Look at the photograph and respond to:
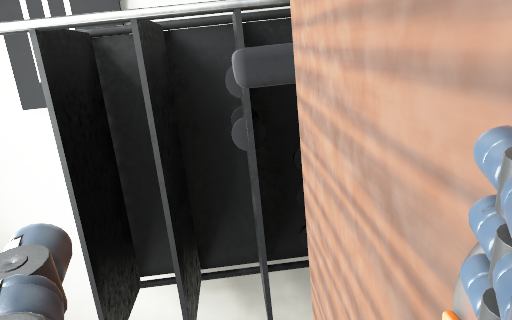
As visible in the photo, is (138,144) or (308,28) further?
(138,144)

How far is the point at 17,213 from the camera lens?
3.075m

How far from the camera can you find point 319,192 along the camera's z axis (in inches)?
24.91

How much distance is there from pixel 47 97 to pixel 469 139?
1975mm

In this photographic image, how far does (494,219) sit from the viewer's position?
11.6 centimetres

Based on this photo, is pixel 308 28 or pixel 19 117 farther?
pixel 19 117

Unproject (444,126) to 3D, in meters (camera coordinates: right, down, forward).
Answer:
(0.109, -0.019, 0.229)

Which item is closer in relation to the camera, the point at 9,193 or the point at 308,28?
the point at 308,28

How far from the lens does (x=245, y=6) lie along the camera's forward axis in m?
1.780

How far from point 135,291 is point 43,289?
293.5 cm

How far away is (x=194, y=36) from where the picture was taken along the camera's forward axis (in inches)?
100.00

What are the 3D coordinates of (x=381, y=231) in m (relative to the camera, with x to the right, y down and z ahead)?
(0.114, 0.065, 0.359)

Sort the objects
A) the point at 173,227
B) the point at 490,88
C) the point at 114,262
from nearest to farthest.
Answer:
1. the point at 490,88
2. the point at 173,227
3. the point at 114,262

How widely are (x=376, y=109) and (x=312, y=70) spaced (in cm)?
25.8

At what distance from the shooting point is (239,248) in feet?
9.683

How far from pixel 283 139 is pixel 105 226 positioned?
1279 mm

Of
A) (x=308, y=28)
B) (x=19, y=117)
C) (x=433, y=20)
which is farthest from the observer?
(x=19, y=117)

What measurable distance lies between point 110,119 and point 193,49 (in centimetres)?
72.5

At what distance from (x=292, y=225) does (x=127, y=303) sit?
1249 mm

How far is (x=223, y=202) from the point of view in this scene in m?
2.848

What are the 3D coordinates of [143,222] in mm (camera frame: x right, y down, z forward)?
(-810, 450, 2846)

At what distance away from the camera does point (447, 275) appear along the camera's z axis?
24.6cm

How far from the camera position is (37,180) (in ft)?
9.901
